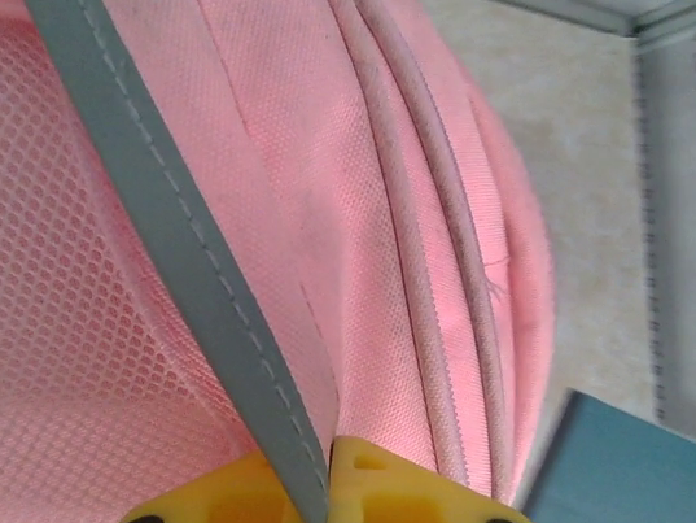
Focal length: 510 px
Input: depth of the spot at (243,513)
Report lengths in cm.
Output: 6.9 centimetres
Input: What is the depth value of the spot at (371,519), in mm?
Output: 73 millimetres
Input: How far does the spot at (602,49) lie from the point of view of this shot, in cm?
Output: 59.2 centimetres
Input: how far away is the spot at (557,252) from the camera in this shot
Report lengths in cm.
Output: 53.2 centimetres
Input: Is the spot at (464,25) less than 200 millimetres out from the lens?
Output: no
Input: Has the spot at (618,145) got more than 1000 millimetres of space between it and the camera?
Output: no
